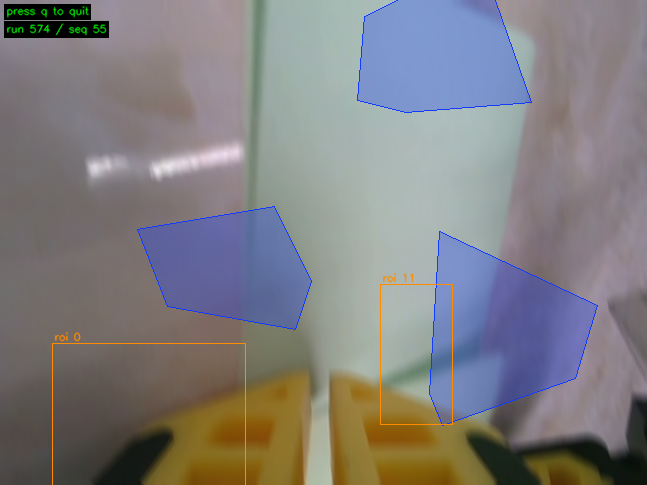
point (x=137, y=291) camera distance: 65 millimeters.
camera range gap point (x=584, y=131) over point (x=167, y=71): 109 millimeters.
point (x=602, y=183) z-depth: 196 millimeters.
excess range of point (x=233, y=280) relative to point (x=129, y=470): 23 millimeters.
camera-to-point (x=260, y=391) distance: 79 millimeters.
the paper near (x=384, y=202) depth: 99 millimeters.
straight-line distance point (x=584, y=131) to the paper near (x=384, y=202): 128 millimeters.
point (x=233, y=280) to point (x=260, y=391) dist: 23 millimeters.
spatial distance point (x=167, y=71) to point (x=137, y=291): 35 millimeters.
